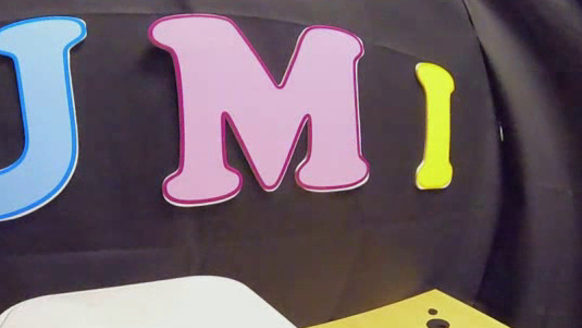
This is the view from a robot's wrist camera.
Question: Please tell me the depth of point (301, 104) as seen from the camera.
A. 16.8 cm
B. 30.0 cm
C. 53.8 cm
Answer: C

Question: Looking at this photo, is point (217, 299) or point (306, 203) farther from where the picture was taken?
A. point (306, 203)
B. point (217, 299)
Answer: A

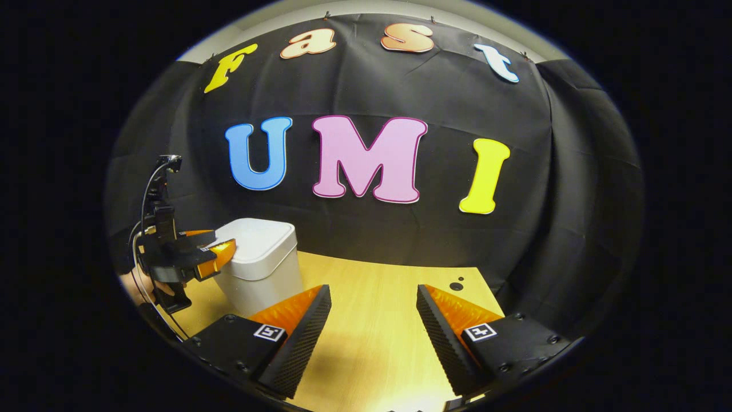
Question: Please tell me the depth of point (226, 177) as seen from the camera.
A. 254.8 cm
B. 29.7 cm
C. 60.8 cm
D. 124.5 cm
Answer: C

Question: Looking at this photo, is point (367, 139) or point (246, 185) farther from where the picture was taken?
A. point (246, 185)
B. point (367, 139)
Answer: A

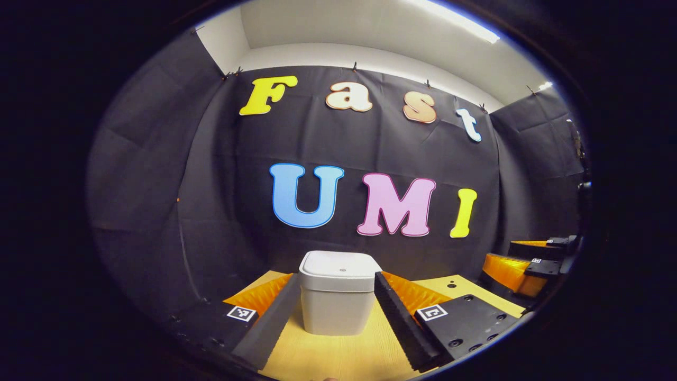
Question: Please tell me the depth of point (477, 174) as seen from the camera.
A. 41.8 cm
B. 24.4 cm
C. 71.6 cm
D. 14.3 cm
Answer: C

